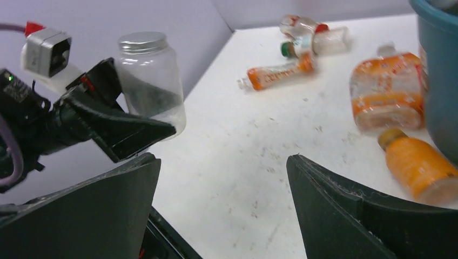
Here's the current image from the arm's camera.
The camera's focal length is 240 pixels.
(1) In the approach direction, what's the distance between the fingertips and the red plug at pixel (34, 27)? Use millimetres. Roughly is fine.
Solution: Approximately 160 mm.
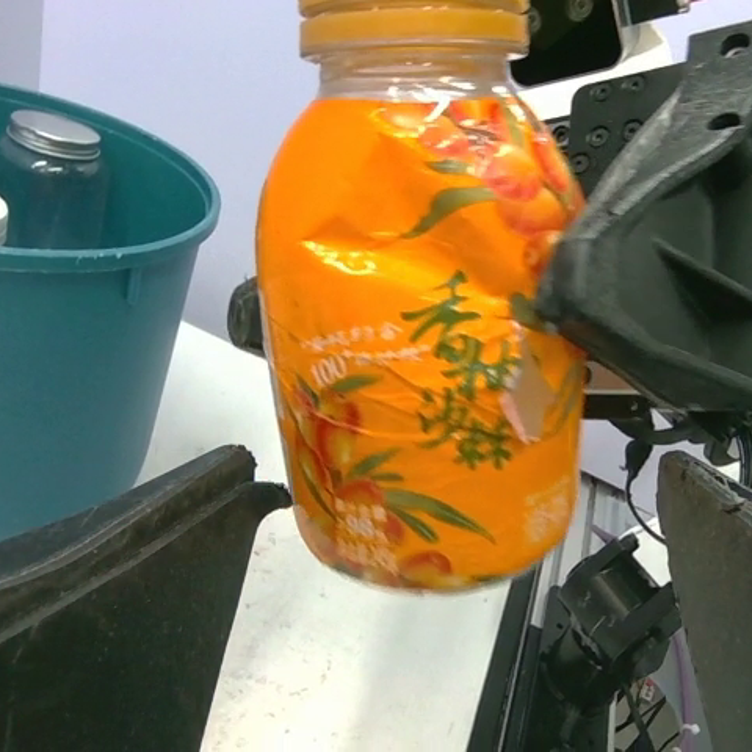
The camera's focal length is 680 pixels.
(2) In the approach direction, what's the distance between the fingertips and the orange-labelled bottle at pixel (423, 199)? Use millimetres. Roughly is fine.
Solution: Approximately 7 mm.
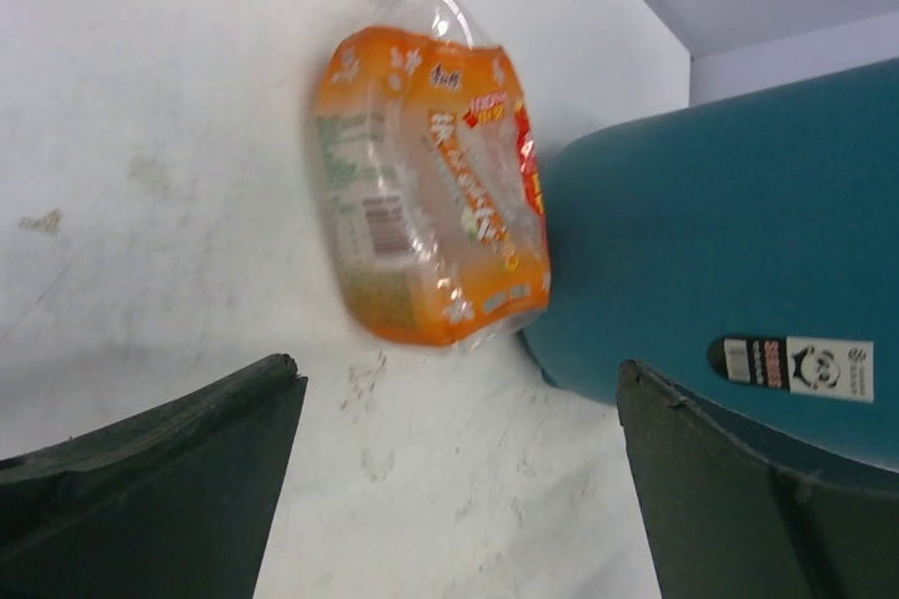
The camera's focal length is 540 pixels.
(3) In the approach direction, what's the distance between the fingertips and the teal bin at pixel (776, 219)? Use millimetres. Roughly is fine.
Solution: Approximately 107 mm.
